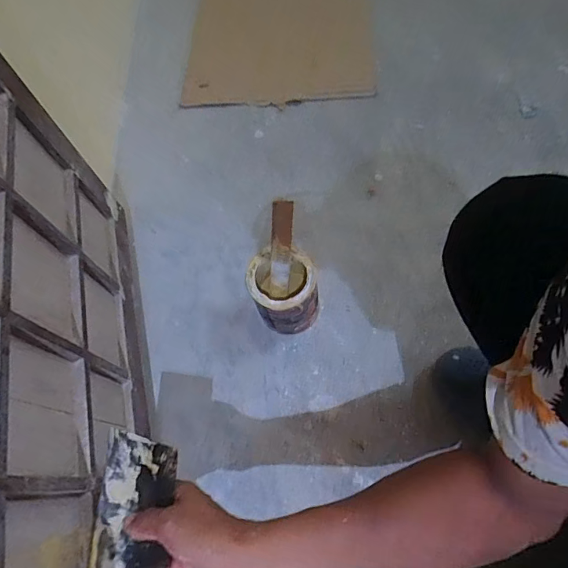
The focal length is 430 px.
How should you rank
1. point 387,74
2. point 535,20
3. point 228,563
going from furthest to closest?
point 387,74 → point 535,20 → point 228,563

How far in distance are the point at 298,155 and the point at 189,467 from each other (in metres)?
0.605

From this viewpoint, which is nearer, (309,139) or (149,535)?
(149,535)

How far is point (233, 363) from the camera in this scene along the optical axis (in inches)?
28.27

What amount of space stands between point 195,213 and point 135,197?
11.8 centimetres

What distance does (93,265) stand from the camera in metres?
0.623

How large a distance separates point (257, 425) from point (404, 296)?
32.9 centimetres

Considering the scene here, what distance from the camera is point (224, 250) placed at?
2.646ft

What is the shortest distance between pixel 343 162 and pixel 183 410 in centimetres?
54.2

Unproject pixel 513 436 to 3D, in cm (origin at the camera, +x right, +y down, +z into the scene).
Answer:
(17.4, 11.5, 32.3)

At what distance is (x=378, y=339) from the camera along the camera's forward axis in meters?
0.708

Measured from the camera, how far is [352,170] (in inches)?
32.71

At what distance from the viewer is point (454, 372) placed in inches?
24.67

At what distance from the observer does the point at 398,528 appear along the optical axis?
1.194ft

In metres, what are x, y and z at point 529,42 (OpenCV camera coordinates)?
(0.477, -0.470, 0.830)

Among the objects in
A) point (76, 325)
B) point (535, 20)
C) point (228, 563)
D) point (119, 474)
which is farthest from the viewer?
point (535, 20)

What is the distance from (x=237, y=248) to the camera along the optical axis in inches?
31.70

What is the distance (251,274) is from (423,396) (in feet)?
1.038

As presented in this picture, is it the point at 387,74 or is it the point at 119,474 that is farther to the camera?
the point at 387,74

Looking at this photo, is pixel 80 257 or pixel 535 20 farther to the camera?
pixel 535 20

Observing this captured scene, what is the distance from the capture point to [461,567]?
366 mm

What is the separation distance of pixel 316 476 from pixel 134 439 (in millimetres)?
311

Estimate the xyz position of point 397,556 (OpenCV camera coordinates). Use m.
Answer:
(0.096, 0.230, 0.361)
